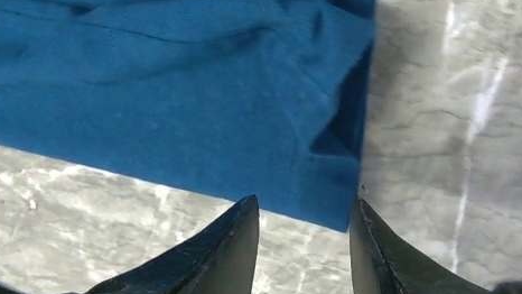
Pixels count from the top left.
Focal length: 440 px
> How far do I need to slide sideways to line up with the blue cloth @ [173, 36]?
left by 4.8 centimeters
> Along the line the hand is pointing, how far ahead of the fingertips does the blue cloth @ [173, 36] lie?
5.4 centimeters
